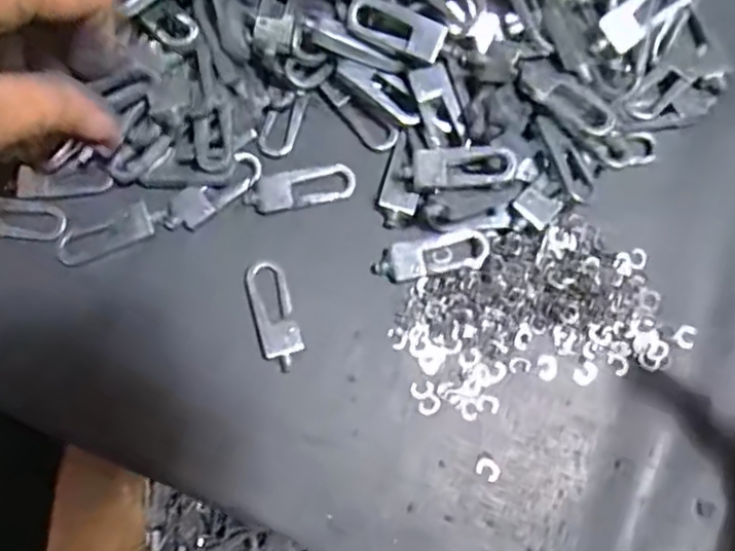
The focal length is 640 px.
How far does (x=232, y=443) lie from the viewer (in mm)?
238

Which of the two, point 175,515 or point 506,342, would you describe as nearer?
point 506,342

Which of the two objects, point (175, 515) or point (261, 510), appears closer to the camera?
point (261, 510)

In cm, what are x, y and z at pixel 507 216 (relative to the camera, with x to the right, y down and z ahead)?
(5.5, -2.3, 25.3)

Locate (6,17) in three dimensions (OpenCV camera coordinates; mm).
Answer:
(-101, -72, 178)

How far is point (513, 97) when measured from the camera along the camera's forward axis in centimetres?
24.9

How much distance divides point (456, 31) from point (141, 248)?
15.0cm

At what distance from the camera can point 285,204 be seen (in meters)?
0.255

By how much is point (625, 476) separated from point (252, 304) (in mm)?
152

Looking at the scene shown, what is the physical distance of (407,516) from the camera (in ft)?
0.760

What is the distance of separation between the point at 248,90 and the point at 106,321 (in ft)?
0.349

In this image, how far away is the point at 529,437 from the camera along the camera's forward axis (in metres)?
0.238

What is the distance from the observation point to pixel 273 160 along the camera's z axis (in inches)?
10.21

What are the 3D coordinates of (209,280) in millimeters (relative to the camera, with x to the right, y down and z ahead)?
(-62, 2, 249)

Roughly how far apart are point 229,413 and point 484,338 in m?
0.101

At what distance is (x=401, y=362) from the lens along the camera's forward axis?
0.244m

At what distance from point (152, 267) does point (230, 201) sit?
4.0 centimetres

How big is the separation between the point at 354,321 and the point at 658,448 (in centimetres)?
12.2

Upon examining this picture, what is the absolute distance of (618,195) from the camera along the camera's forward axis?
261 mm

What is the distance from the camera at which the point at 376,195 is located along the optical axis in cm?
25.8
